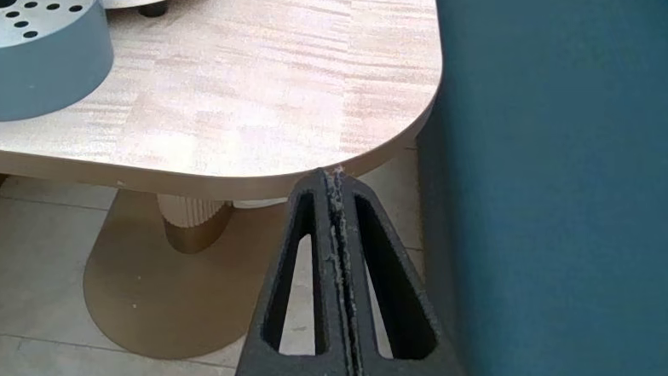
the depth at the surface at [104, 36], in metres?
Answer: Somewhere near 0.343 m.
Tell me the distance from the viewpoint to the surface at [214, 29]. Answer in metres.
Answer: Depth: 0.406 m.
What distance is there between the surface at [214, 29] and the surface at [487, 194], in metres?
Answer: About 0.446 m, straight-line.
